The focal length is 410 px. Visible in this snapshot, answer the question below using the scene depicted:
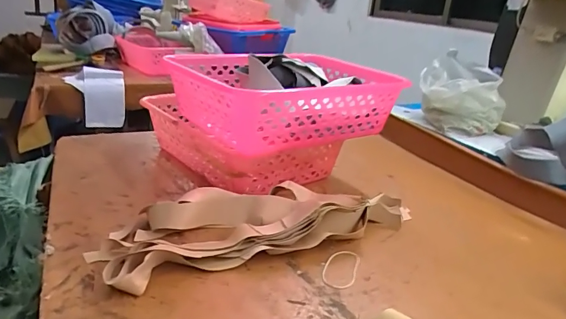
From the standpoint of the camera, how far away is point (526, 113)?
1.110 metres

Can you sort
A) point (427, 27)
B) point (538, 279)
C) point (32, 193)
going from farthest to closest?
point (427, 27)
point (32, 193)
point (538, 279)

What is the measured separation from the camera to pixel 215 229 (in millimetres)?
673

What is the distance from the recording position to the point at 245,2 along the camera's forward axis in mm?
1658

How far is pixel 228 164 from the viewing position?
0.708m

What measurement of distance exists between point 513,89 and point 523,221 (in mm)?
490

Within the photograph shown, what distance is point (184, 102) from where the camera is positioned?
77.3 centimetres

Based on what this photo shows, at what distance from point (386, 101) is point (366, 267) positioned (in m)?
0.335

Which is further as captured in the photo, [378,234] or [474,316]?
[378,234]

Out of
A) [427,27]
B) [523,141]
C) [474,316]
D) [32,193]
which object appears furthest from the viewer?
[427,27]

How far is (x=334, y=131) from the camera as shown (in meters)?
0.753

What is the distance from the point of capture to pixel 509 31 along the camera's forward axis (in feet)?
3.508

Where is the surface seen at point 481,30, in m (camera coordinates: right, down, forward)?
(1.145, -0.742, 2.351)

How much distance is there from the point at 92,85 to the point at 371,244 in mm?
1151

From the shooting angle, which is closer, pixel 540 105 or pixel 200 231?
pixel 200 231

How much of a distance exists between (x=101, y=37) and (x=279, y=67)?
1025mm

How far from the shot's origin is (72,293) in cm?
51.0

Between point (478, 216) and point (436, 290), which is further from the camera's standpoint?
point (478, 216)

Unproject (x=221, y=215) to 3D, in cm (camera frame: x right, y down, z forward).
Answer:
(-10.1, 9.3, 67.2)

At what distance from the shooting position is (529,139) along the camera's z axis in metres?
0.881

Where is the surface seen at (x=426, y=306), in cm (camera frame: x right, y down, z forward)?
(19.3, 19.7, 54.6)

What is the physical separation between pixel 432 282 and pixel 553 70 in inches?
29.60

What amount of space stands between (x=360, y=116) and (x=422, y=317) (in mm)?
373
